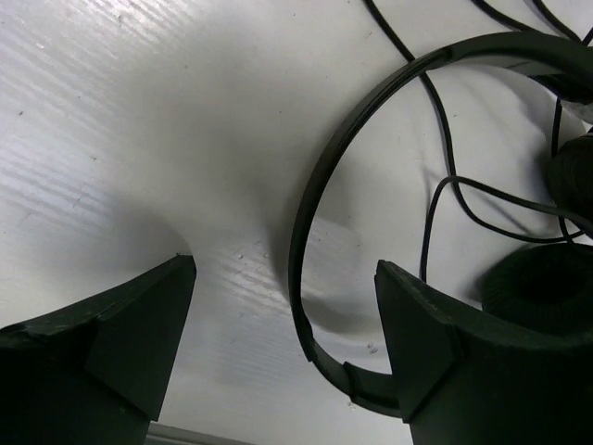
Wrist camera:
Input: whether the point at 306,297 is farther from the viewer than the point at 232,95
Answer yes or no.
Output: yes
Input: Estimate the true distance between the point at 306,297 and the point at 150,160. Report lengths in inches. Digits only.
Output: 3.6
Input: Which object lies further away from the lens, the point at 510,182 or the point at 155,127?
Output: point at 510,182
Input: Estimate the distance from the camera to the point at 150,160. Report lengths in inches. Digits only.
Output: 5.2
Input: Depth of the point at 5,128 from the viewer, in inches? Digits only.
Output: 4.6
Input: the depth at the point at 94,174, in inches? Digits only.
Output: 5.1
